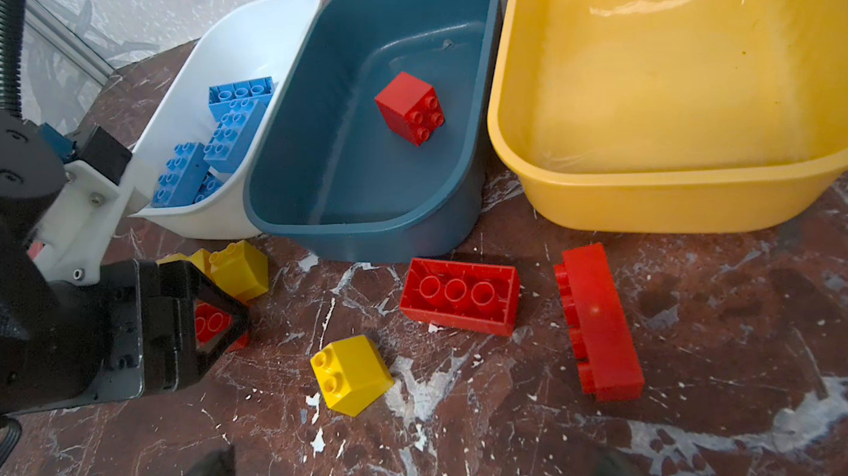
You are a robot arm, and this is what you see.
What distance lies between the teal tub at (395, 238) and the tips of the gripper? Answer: About 0.146 meters.
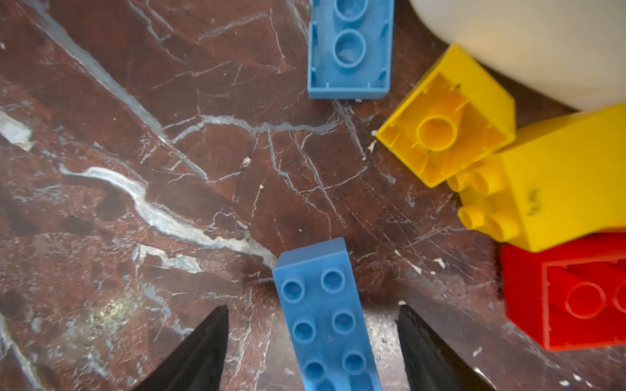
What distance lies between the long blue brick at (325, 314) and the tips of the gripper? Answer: About 0.012 meters.
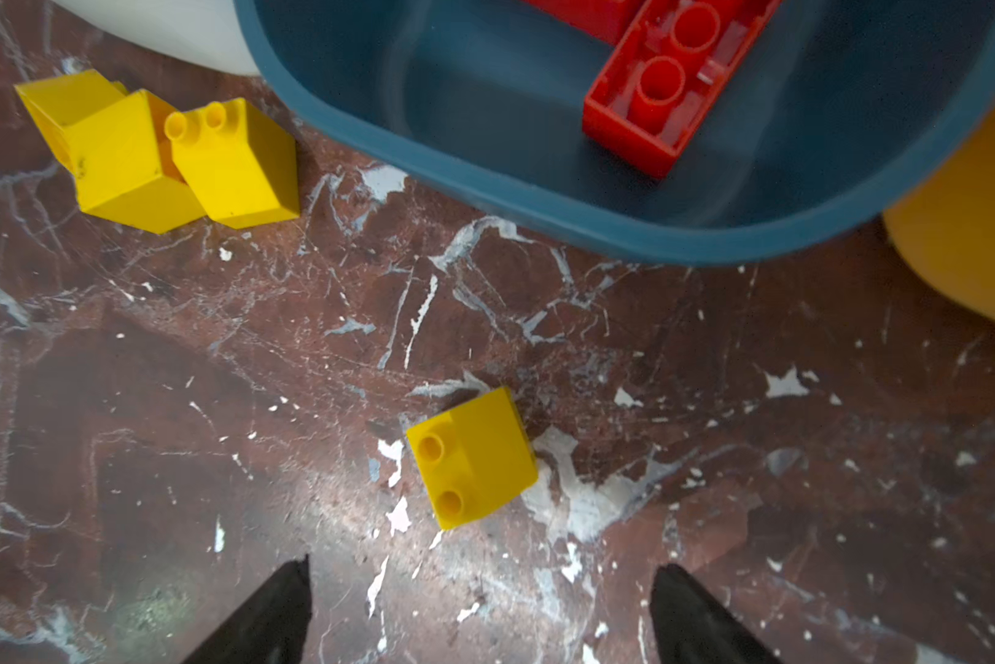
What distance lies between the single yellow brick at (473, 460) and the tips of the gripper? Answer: About 0.037 meters.
